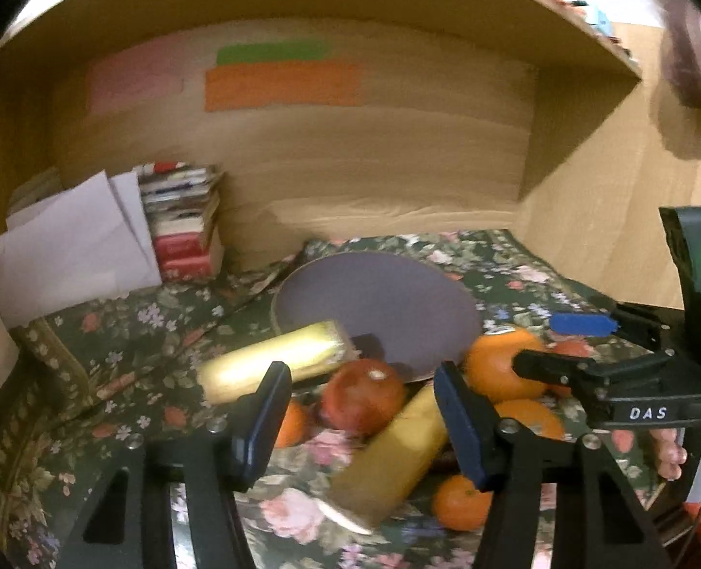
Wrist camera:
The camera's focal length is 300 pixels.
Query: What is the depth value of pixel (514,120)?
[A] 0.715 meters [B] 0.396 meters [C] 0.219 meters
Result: B
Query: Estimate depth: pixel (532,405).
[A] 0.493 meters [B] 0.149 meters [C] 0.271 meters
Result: B
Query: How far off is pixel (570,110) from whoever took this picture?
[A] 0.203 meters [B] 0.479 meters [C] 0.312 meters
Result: C
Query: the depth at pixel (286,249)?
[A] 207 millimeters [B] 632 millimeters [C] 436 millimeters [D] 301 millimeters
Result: C
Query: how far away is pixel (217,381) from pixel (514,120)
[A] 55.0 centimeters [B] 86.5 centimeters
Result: A
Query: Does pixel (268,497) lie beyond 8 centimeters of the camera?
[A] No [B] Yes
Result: B
